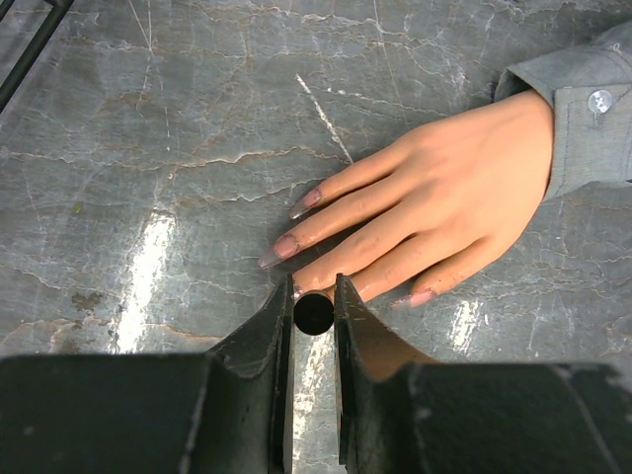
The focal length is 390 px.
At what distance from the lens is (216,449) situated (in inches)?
1.65

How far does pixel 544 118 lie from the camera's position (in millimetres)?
204

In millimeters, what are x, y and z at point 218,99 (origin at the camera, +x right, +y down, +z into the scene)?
(-54, -73, 204)

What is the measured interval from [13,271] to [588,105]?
11.83 inches

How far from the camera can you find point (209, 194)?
0.667 ft

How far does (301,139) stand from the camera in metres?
0.213

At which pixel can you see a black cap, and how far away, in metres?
(314, 315), 0.152 metres

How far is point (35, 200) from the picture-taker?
0.185 m

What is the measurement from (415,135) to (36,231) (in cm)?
19.7

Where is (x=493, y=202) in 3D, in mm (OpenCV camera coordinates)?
(90, -18, 202)

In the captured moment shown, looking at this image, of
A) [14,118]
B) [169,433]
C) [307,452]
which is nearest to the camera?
[169,433]

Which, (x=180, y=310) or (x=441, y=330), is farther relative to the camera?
(x=441, y=330)

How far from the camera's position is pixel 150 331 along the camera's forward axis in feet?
0.648

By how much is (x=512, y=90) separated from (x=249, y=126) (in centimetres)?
15.6

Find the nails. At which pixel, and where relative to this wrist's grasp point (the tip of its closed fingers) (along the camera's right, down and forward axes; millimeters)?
[286, 246], offset (-16, -14, 51)

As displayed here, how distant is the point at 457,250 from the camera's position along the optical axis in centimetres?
20.6

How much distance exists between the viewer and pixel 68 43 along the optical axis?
0.188 meters

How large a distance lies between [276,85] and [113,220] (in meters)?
0.110

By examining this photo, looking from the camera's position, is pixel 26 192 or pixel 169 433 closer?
pixel 169 433
